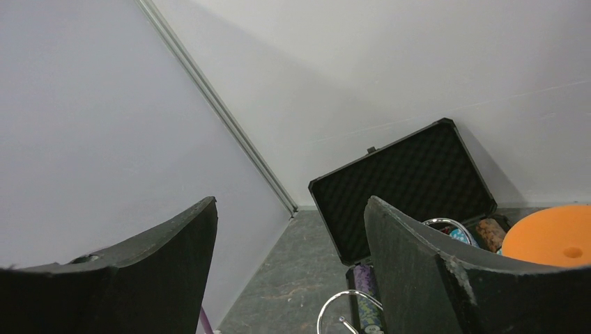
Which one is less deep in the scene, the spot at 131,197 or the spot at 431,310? spot at 431,310
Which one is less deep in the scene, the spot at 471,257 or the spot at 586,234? spot at 471,257
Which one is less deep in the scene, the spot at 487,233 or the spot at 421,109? spot at 487,233
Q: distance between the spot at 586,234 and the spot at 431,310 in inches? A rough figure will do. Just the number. 7
